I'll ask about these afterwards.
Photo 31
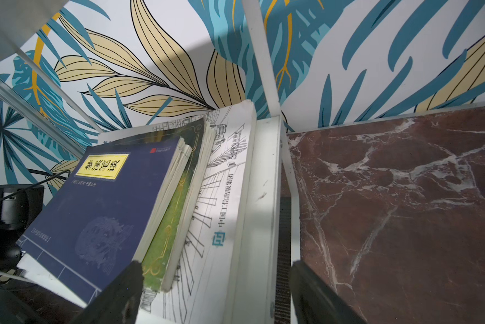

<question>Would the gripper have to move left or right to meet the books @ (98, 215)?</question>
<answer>left</answer>
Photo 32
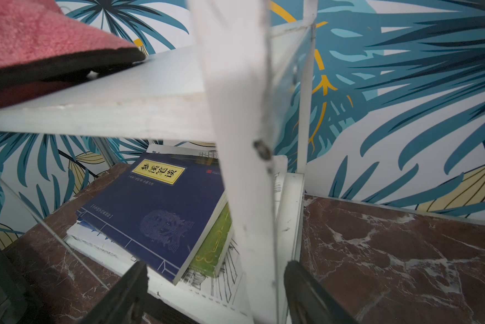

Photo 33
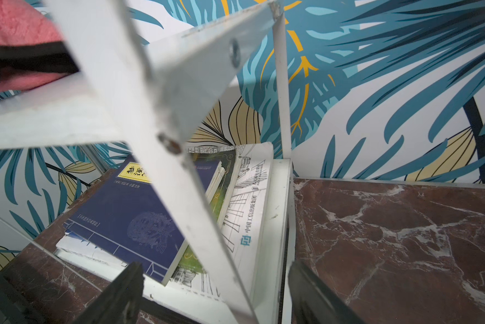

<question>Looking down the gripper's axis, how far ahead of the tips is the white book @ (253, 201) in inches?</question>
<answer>4.2</answer>
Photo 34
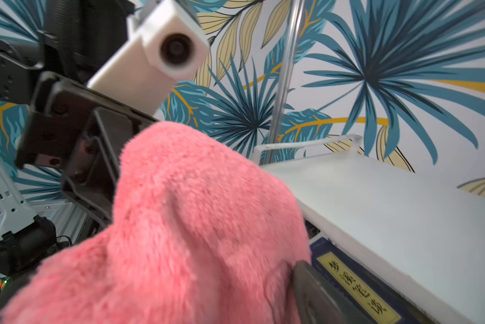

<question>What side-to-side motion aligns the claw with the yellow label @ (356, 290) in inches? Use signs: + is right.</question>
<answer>7.2</answer>
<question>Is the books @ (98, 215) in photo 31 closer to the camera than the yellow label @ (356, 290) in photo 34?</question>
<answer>yep</answer>
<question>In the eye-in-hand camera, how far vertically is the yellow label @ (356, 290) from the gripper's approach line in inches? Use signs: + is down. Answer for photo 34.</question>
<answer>6.2</answer>
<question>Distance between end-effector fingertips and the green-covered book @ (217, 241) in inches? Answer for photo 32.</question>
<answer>3.5</answer>
